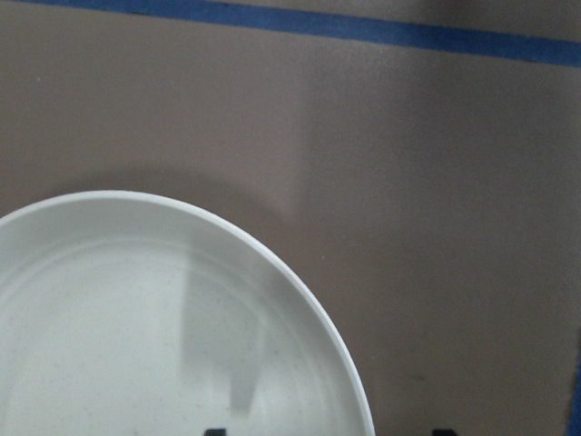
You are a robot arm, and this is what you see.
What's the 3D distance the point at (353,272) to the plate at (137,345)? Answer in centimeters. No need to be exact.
10
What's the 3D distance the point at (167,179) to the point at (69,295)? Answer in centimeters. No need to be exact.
7
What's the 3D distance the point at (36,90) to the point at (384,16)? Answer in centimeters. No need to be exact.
16
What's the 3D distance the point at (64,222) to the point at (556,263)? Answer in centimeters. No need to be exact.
19
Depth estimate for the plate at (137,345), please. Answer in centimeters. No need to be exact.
18
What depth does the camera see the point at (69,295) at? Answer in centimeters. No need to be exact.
18
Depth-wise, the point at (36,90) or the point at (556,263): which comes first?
point at (556,263)
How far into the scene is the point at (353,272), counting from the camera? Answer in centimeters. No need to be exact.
17
